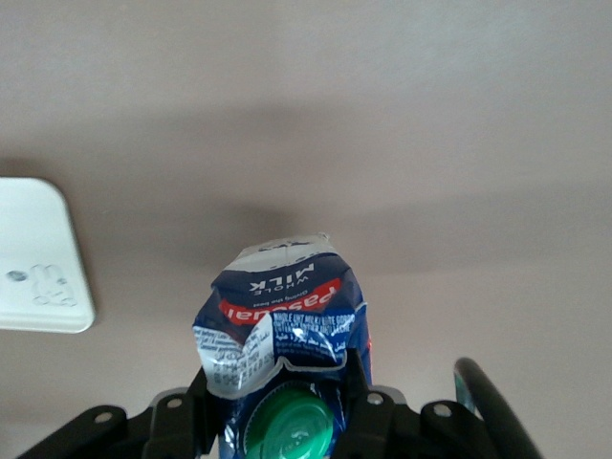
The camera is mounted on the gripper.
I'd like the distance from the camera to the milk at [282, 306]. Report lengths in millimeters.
approx. 142 millimeters
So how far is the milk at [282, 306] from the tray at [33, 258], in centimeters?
approx. 47.9 centimeters
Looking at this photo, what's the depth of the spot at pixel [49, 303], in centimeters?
approx. 50.1 centimeters
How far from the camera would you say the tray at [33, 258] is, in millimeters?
approx. 474 millimeters
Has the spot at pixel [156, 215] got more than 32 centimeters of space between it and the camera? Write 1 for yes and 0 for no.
1
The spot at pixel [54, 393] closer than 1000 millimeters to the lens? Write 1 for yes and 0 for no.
1
